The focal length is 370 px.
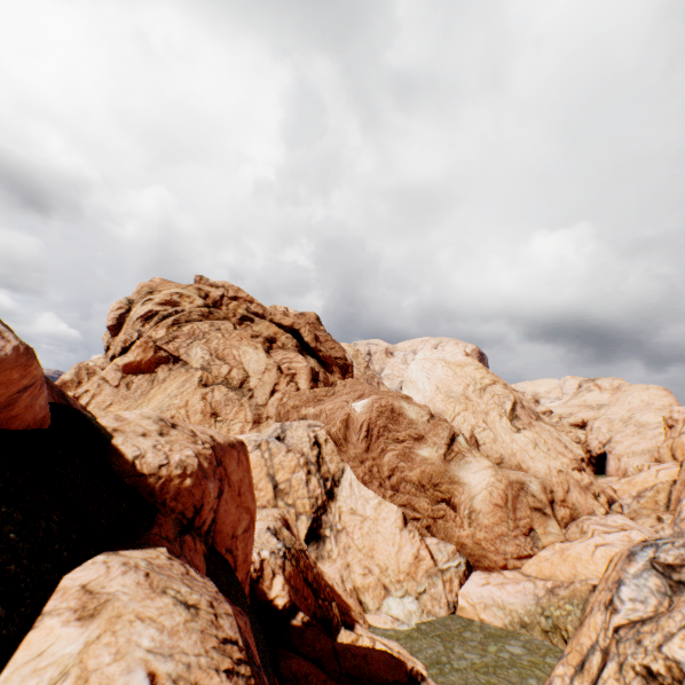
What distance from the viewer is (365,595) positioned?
2247cm

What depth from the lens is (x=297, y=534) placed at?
24.9 meters

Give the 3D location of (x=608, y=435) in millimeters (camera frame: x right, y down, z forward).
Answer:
(43358, 15361, 59763)

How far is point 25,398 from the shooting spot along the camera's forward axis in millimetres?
5074

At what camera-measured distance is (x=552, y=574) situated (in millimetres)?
23676

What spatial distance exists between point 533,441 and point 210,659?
36137 millimetres

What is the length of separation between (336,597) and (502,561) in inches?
506

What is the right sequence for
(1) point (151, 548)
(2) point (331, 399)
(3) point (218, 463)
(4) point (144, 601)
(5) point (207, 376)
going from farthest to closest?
(5) point (207, 376) → (2) point (331, 399) → (3) point (218, 463) → (1) point (151, 548) → (4) point (144, 601)

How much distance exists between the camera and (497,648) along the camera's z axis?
1872 cm

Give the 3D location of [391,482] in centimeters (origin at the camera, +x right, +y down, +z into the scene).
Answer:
(367, 1075, 2794)

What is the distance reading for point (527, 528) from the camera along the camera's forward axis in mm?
26467

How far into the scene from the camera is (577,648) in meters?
13.3

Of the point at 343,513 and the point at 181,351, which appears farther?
the point at 181,351

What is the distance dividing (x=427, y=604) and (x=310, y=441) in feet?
43.1

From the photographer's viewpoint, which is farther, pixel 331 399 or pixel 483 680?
pixel 331 399

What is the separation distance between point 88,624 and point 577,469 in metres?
39.9

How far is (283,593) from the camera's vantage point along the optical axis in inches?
599

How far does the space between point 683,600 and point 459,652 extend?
1100cm

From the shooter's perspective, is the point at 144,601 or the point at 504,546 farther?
the point at 504,546

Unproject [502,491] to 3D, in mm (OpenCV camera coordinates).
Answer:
(11688, 11027, 26913)

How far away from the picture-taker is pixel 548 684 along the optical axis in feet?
44.5

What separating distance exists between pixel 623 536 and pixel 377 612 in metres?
16.2

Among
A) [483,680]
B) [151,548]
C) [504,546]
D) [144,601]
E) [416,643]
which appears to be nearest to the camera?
[144,601]
